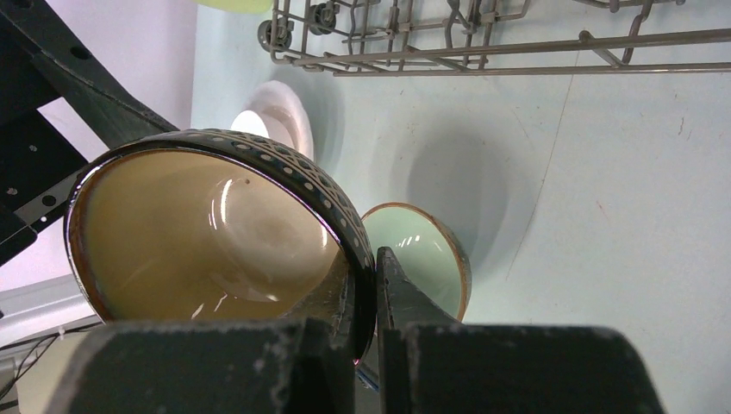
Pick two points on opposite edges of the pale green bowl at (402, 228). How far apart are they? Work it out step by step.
Real size ≈ 10.2 cm
Edges: (372, 209), (470, 289)
Size in pixels = sqrt((470 - 372)^2 + (289 - 209)^2) = 127 px
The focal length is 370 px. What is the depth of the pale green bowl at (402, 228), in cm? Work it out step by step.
Distance = focal length * real size / size in pixels = 370 * 10.2 / 127 = 29.7 cm
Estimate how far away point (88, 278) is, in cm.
13.6
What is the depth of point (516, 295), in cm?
29.5
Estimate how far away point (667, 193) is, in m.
0.221
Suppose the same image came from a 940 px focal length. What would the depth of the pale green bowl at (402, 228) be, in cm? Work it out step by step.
Distance = focal length * real size / size in pixels = 940 * 10.2 / 127 = 75.5 cm
